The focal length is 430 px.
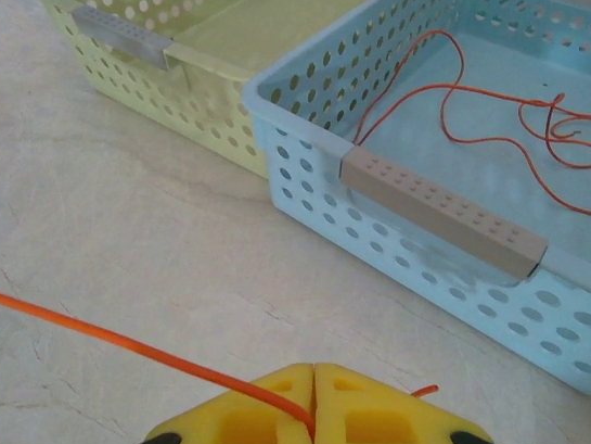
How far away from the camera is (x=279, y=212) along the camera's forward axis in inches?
10.33

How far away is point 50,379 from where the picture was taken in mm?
201

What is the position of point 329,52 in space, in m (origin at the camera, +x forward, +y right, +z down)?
(0.235, 0.019, -0.094)

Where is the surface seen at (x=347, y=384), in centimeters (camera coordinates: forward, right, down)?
(8.1, 1.0, 3.1)

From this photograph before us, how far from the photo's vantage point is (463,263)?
0.573ft

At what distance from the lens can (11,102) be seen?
1.122ft

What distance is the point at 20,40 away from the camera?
403mm

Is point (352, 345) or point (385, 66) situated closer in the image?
point (352, 345)

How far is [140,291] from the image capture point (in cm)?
23.0

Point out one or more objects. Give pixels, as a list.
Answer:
- orange cable [130, 344]

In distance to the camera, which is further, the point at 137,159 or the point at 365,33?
the point at 137,159

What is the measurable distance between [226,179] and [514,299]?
0.184m

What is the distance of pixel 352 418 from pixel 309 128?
0.423 feet

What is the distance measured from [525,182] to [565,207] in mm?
28

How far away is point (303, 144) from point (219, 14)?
0.965ft

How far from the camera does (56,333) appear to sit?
216 millimetres

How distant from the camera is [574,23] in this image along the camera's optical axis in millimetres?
327

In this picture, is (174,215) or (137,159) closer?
(174,215)
